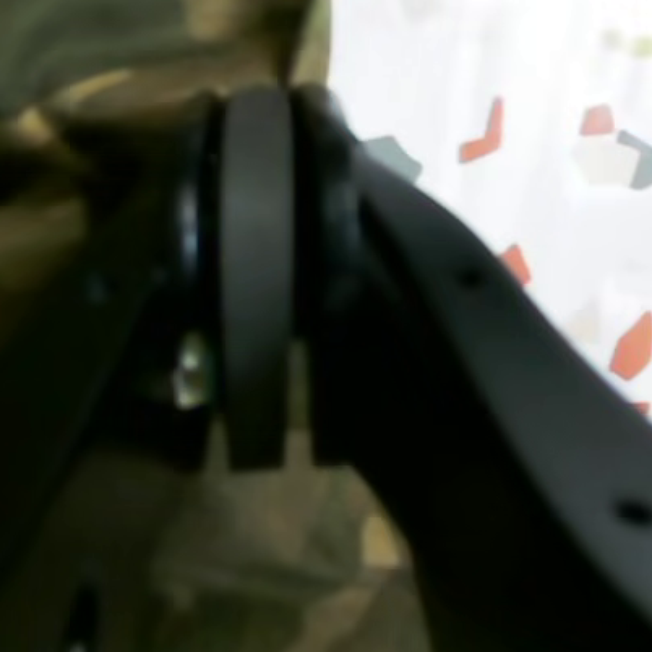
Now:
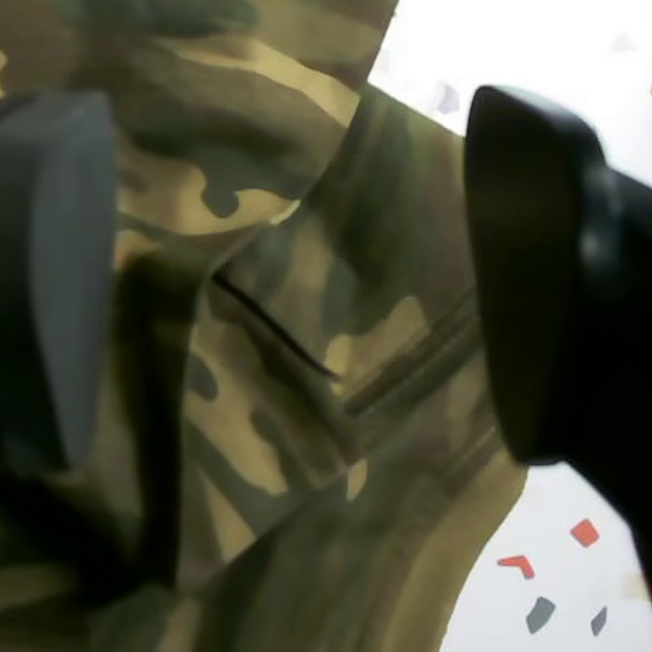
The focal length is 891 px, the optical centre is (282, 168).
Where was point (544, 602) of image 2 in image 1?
out of view
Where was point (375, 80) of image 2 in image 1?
out of view
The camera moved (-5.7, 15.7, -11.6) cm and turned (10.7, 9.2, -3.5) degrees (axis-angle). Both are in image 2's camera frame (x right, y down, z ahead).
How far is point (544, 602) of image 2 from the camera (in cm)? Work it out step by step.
Same point in image 1: out of view, so can't triangulate
Estimated depth ≈ 24.9 cm
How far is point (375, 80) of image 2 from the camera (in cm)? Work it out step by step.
Same point in image 1: out of view, so can't triangulate
Estimated depth ≈ 23.4 cm
